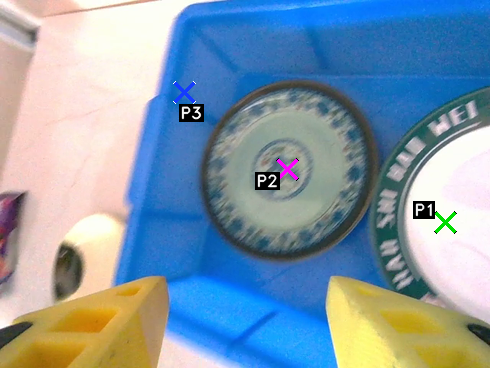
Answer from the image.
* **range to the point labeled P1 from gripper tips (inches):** 6.8
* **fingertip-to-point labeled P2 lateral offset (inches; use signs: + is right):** 1.3
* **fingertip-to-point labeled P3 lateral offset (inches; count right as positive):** -2.1
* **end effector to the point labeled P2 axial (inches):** 6.4
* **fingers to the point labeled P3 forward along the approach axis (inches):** 7.4
